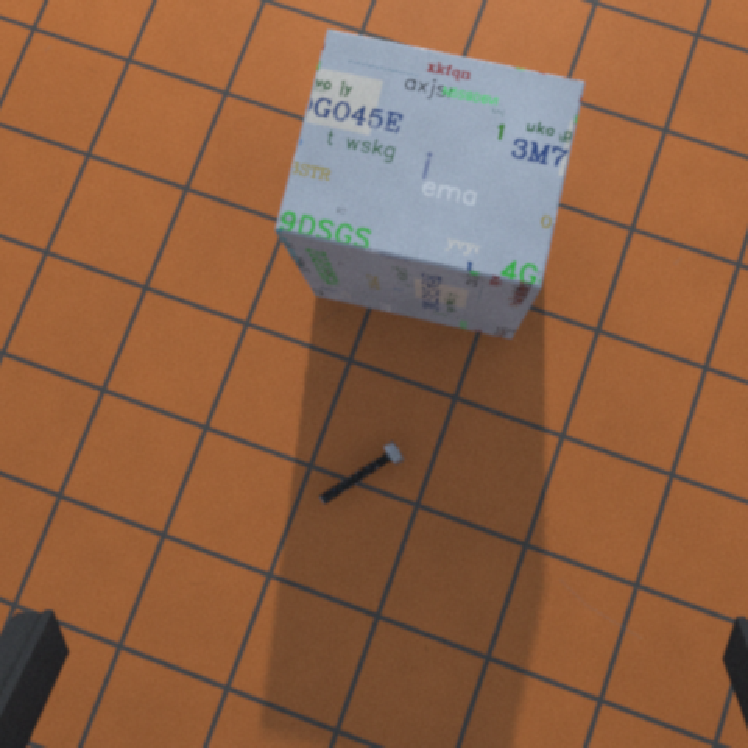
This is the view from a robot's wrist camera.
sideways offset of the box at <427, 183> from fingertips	right by 0.5 cm
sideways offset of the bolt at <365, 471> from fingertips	left by 1.8 cm
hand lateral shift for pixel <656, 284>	right by 9.8 cm
